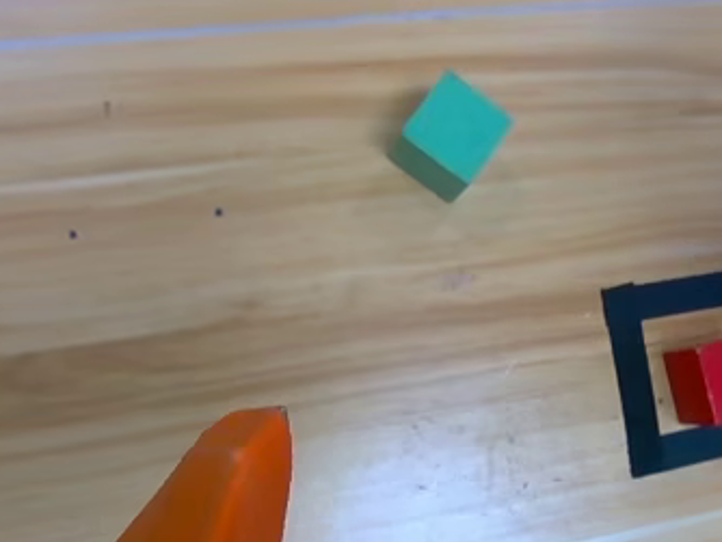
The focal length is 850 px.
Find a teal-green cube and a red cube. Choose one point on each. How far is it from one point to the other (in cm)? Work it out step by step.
Teal-green cube: at (459, 128), depth ≈ 39.8 cm
Red cube: at (718, 376), depth ≈ 42.7 cm
Gap across the image ≈ 17.4 cm
Depth gap = 42.7 - 39.8 = 2.9 cm
Distance = √(gap across the image² + depth gap²) = √(17.4² + 2.9²) = 17.6 cm
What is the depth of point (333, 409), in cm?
42.0
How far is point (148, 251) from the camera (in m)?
0.402
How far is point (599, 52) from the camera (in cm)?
45.9
